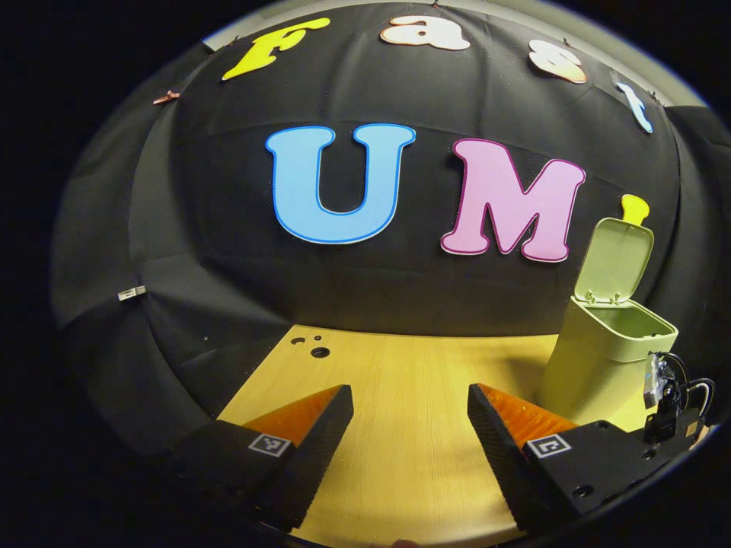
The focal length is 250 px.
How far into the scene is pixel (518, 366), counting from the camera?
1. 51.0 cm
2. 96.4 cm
1.
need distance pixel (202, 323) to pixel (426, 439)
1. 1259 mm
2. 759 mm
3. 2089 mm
2.
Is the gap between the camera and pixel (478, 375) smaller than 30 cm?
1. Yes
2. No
2.
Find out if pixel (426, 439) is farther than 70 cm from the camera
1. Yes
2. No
2.
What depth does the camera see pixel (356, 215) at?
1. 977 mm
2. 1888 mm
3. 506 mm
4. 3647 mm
3.
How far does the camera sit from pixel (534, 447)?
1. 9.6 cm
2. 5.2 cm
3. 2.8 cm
2.
